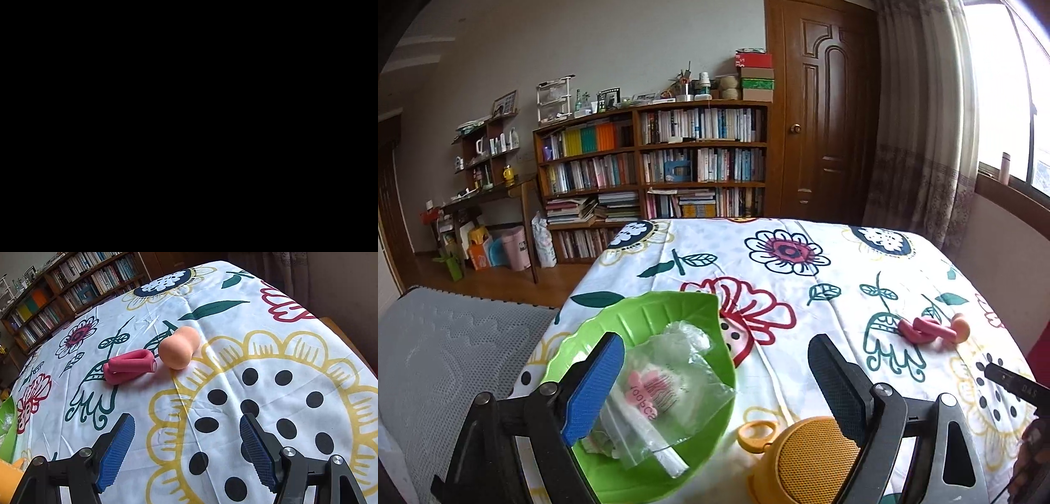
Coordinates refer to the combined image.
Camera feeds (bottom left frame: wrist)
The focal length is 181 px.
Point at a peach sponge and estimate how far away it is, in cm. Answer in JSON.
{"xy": [178, 352], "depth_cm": 18.6}
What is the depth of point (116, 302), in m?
0.432
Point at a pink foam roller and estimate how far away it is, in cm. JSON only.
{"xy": [132, 368], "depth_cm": 20.0}
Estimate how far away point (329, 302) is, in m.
0.833
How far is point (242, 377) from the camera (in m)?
0.172
